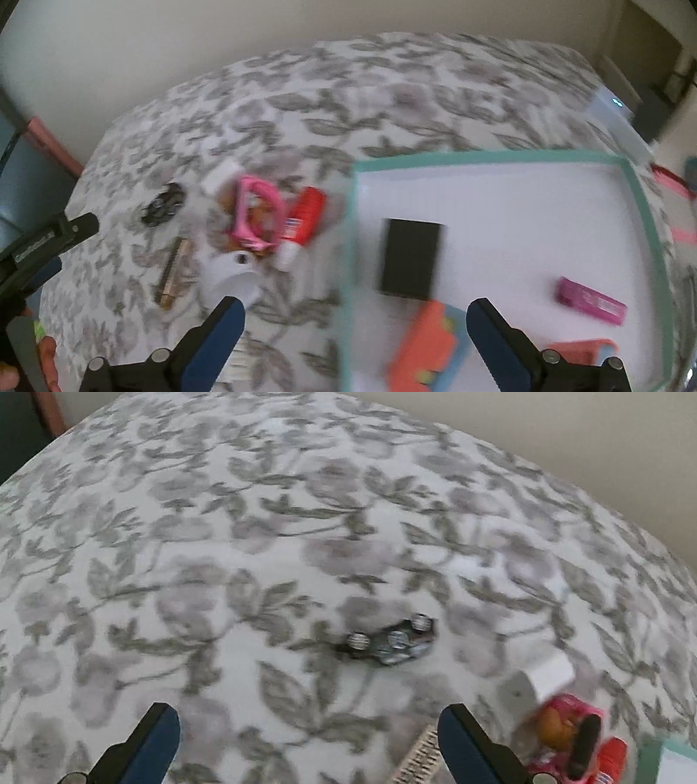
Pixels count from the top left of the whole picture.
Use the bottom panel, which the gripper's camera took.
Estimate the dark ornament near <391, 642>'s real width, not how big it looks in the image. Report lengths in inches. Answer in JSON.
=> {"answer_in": 1.1}
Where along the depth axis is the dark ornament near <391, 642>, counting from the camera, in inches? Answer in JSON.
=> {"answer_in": 9.1}
